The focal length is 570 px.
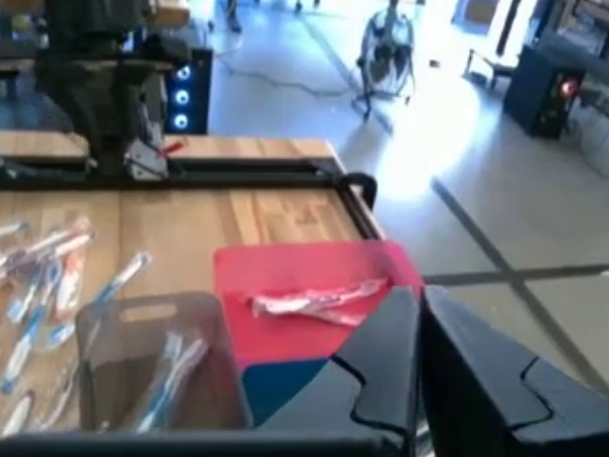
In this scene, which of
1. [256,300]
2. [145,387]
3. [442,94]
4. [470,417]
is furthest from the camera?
[442,94]

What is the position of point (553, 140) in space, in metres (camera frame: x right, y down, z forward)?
(1.572, -0.559, 3.458)

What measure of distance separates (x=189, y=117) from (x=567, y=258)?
1.786 metres

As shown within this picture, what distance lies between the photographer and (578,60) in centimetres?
316.6

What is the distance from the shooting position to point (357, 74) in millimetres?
3868

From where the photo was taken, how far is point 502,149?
10.661 feet

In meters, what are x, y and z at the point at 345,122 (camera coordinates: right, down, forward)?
(0.236, -0.598, 3.234)

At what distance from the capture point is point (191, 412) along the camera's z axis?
600 mm

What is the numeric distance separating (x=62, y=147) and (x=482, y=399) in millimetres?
999

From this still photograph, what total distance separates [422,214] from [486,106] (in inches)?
61.26

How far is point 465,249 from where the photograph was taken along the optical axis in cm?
238.4

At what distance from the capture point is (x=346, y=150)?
296.2 cm

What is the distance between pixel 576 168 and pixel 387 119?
1140 millimetres

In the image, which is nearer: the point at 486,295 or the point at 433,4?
the point at 486,295

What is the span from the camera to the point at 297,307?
718 mm

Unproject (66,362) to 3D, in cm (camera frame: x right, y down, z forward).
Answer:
(-24.3, 13.8, 62.9)

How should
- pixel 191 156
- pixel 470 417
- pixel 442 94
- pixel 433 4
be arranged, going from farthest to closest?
pixel 433 4 > pixel 442 94 > pixel 191 156 > pixel 470 417

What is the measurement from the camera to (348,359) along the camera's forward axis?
0.247 feet

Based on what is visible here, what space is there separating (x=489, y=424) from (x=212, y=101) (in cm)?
322.7

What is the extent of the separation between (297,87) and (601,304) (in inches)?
84.72

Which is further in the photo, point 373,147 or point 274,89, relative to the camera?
point 274,89

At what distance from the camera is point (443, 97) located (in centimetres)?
377.6

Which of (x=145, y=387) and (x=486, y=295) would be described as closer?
(x=145, y=387)
